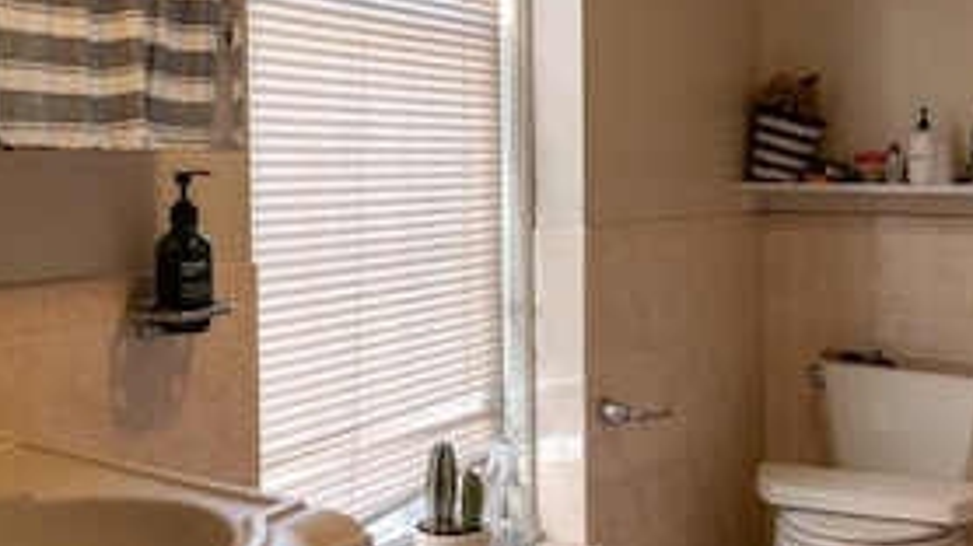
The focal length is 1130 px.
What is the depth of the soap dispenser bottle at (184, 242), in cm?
140.7
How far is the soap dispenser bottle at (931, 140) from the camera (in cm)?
299.6
